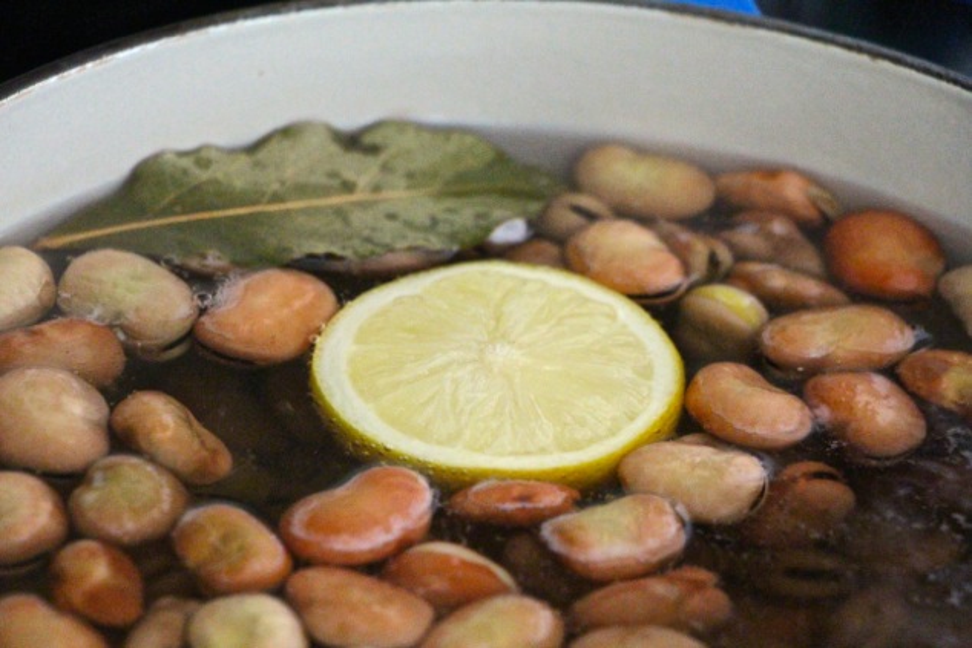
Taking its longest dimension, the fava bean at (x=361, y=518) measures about 2.0 cm.
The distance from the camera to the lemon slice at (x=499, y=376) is 25.3 cm.
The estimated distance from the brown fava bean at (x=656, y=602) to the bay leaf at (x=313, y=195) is 10.9 cm.
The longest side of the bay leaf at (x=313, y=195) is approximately 8.7 cm.
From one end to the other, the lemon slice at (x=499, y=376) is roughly 5.4 cm.
